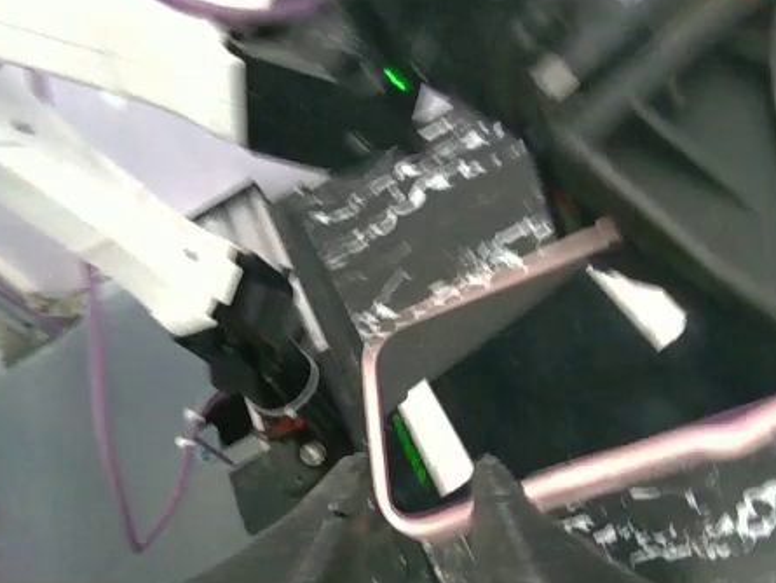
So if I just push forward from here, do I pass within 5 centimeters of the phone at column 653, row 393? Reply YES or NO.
NO

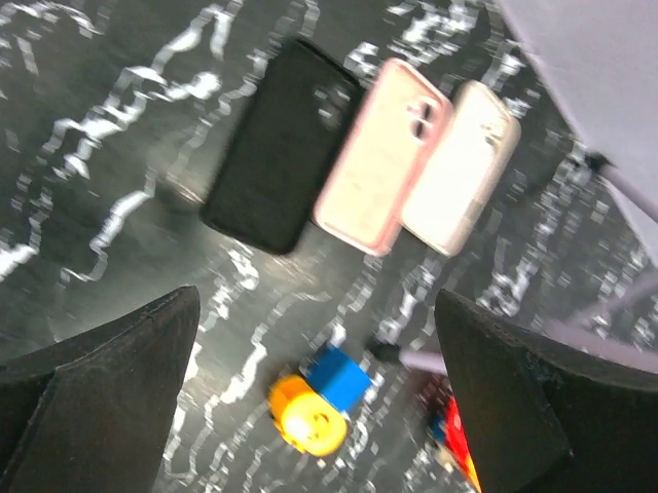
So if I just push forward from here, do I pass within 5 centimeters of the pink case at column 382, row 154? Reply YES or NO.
NO

